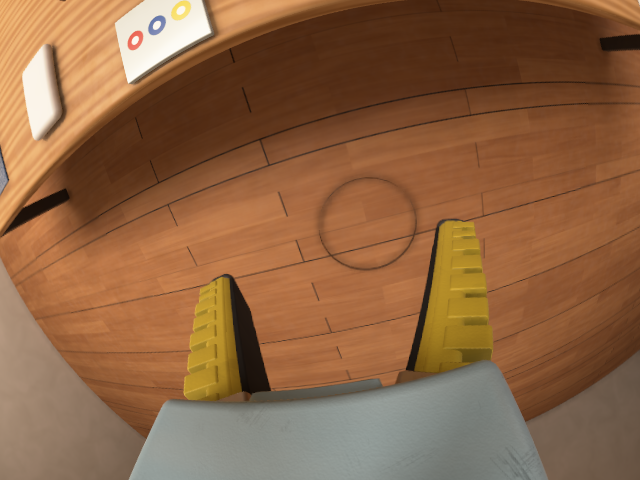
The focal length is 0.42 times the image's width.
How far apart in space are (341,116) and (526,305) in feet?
5.20

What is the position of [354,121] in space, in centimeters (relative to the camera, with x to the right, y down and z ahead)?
(13.8, -47.4, 100.9)

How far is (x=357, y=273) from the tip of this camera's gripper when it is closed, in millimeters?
1184

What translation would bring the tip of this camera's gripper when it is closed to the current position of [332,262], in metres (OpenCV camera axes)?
(0.051, 0.090, 1.143)

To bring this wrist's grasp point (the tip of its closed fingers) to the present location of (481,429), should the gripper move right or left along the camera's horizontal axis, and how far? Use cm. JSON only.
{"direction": "right", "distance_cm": 1.7}

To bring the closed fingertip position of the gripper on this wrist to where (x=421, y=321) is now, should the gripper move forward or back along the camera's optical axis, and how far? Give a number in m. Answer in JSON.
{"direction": "back", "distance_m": 0.066}

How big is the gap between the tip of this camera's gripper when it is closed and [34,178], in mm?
752

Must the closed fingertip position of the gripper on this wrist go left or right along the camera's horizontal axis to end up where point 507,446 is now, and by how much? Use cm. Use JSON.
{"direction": "right", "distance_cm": 2.0}

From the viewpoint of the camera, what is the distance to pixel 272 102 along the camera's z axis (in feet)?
3.25

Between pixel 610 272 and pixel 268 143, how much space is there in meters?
2.58

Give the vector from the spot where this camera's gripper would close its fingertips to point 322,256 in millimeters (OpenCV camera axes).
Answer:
(4, 61, 1132)

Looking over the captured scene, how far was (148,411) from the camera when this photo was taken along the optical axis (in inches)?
89.32

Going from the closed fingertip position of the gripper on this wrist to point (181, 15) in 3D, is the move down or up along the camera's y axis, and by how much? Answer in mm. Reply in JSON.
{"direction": "up", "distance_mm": 338}

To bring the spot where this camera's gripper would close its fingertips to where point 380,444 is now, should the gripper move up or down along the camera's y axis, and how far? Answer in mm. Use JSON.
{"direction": "down", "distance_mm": 16}

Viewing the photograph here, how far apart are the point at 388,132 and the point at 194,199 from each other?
919 mm

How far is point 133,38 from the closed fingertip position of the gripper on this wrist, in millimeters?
462

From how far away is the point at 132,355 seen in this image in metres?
1.78

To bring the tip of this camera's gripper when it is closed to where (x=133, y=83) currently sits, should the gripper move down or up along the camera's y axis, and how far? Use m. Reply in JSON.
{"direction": "up", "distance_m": 0.266}

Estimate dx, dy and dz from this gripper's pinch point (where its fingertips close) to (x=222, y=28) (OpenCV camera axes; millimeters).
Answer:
(-144, -311, 141)

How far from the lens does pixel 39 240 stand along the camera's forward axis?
1363 millimetres
